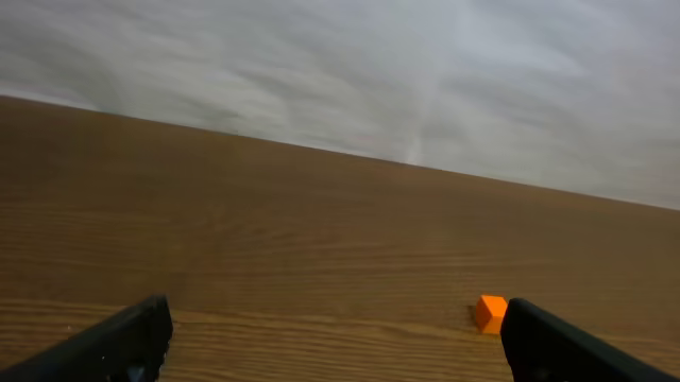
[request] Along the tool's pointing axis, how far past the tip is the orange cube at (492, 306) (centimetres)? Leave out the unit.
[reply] 19.4
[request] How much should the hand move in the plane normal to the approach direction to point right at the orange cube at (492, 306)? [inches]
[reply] 5.8 right; 7.1 down
